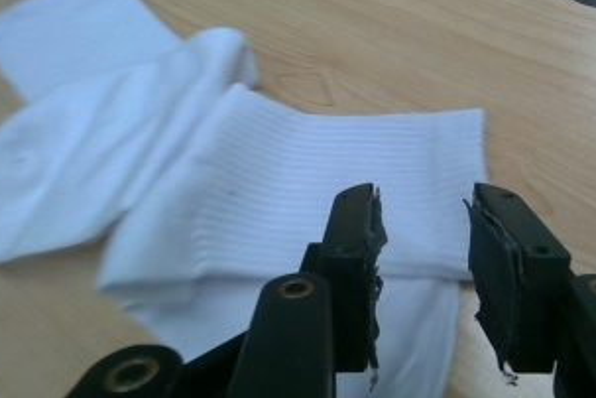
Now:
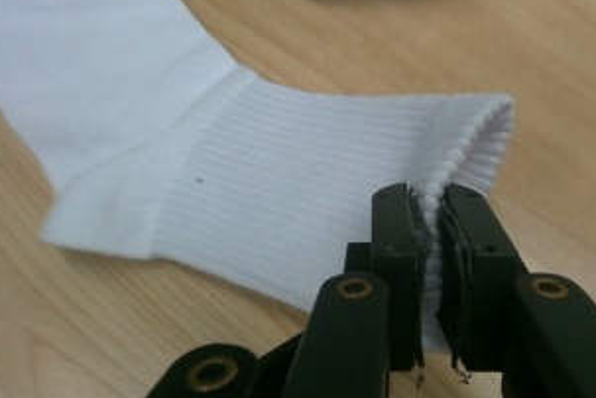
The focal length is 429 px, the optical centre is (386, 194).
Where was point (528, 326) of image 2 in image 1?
on the gripper
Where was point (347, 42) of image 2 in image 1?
[31, 332]
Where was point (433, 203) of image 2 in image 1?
moved
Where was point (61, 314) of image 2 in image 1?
out of view
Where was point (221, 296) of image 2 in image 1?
out of view
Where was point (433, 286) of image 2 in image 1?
moved
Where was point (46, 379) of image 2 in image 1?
out of view
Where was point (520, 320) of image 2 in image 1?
on the gripper
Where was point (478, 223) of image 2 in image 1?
on the gripper
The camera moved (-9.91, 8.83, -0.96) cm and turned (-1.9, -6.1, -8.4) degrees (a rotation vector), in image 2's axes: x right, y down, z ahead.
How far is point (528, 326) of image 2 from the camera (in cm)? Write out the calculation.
Match in image 1: it moves with the camera, so can't triangulate
Depth by eye ≈ 6.4 cm
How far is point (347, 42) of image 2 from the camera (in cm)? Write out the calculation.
Match in image 1: (31, 332)
Lens distortion: small
Without the rotation = (31, 332) rotated by (1.9, 6.1, 8.4) degrees = (91, 261)
Parallax in x = 91 − 347 = -256 px
Pixels from centre = 91 − 386 = -295 px
Depth = (focal length × move right − pixels from centre × move ahead) ÷ parallax = (429 × (-9.91) − (-295) × (-0.96)) ÷ (-256) = (-4251.39 − 283.2) ÷ (-256) = -4534.59 ÷ (-256) = 17.7 cm
